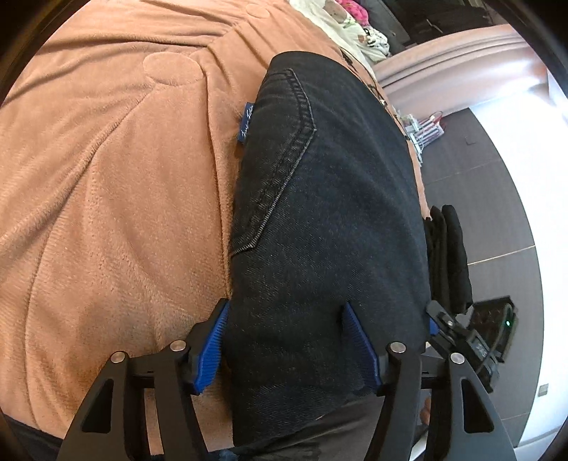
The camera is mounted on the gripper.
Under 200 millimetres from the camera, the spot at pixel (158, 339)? yep
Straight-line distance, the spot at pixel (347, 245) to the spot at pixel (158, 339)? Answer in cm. It comes to 11.2 centimetres.
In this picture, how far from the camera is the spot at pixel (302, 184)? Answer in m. 0.111 metres, roughly.
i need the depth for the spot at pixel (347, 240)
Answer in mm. Somewhere near 121 millimetres.
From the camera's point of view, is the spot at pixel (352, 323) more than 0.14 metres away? nope
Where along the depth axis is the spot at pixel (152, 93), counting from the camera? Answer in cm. It's 9.7 centimetres away.
